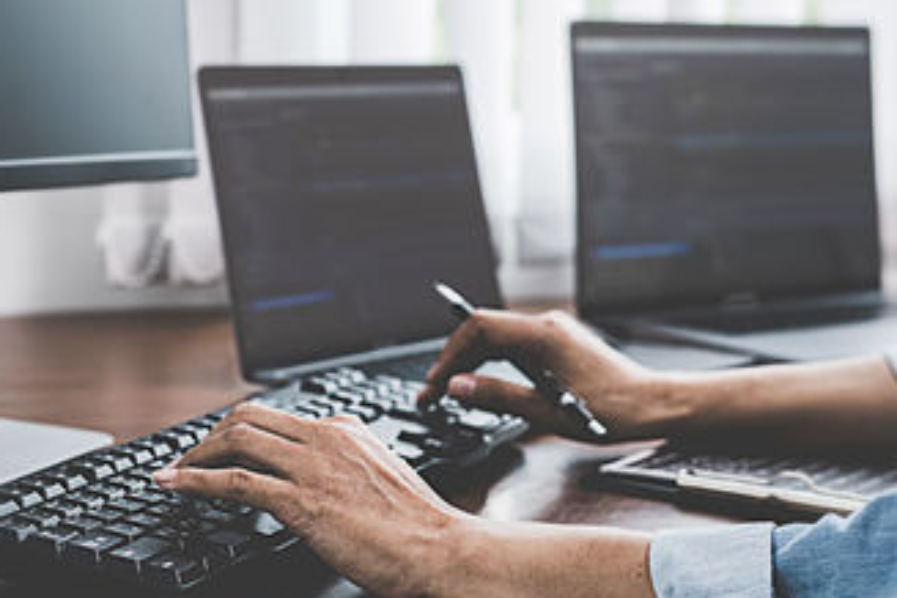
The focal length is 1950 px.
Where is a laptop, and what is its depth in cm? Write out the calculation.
Position in the image: (733, 190)
Endpoints: (593, 23), (868, 352)
Span in the image = sqrt((868 - 593)^2 + (352 - 23)^2) = 429 px
Physical span ≈ 38.3 cm
Distance from the camera = focal length * physical span / span in the image = 1950 * 38.3 / 429 = 174.1 cm
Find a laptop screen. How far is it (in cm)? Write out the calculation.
Position in the image: (344, 207)
Endpoints: (319, 69), (368, 349)
Span in the image = sqrt((368 - 319)^2 + (349 - 69)^2) = 284 px
Physical span ≈ 22.1 cm
Distance from the camera = focal length * physical span / span in the image = 1950 * 22.1 / 284 = 151.7 cm
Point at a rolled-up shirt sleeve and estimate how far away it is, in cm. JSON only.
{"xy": [722, 596], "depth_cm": 95.2}
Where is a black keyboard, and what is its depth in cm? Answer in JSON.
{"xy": [174, 528], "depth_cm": 101.7}
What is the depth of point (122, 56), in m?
1.340
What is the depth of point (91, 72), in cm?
131.3
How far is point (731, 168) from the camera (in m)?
1.751
